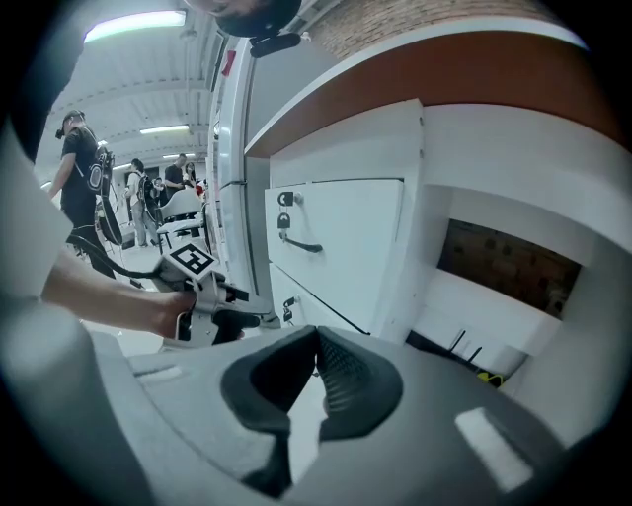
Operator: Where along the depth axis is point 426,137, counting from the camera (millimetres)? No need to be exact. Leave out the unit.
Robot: 96
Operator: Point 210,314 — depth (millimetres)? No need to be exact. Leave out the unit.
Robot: 172
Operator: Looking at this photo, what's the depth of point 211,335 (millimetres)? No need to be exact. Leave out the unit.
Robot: 155
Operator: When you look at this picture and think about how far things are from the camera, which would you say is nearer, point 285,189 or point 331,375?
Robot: point 331,375
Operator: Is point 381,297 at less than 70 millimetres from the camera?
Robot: No
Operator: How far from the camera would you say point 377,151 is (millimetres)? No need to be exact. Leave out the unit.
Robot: 127
